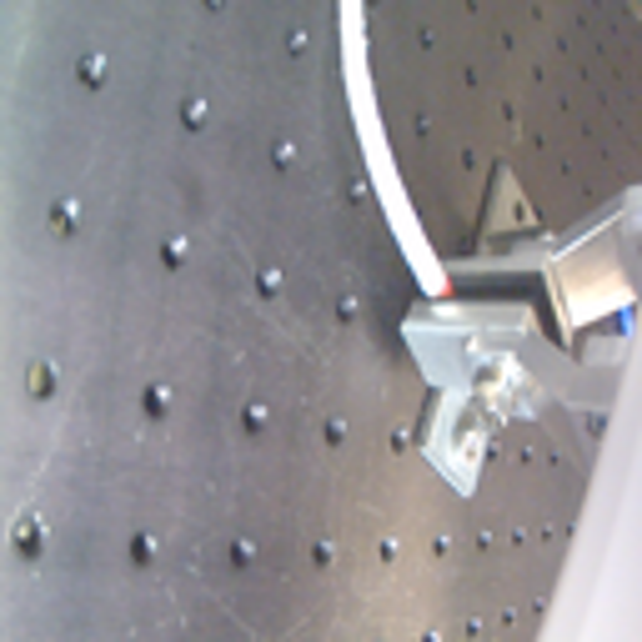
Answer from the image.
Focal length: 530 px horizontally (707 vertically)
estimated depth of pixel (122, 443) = 4.1 inches.
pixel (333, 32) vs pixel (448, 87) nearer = Pixel (333, 32).
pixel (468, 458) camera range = 6.4 inches.
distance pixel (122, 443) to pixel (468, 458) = 4.3 inches.
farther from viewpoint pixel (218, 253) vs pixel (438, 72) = Pixel (438, 72).
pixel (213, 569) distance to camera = 4.5 inches.
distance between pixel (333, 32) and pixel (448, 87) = 2.0 inches.
